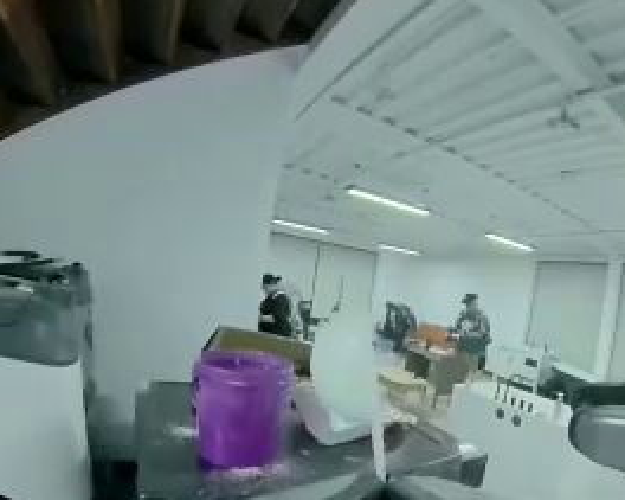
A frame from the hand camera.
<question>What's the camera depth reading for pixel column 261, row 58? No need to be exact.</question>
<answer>7 feet.</answer>
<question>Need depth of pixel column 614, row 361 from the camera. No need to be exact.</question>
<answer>13 feet.</answer>
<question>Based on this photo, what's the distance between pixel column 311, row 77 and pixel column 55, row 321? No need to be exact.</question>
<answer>7 feet.</answer>
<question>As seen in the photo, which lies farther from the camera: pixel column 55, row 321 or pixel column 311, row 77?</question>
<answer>Pixel column 311, row 77.</answer>
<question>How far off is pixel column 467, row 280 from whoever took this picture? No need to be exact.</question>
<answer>19 feet.</answer>
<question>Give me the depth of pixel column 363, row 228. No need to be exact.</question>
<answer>18 feet.</answer>
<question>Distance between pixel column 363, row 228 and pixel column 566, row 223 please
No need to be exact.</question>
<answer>10 feet.</answer>
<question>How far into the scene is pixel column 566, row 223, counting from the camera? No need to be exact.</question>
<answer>14 feet.</answer>
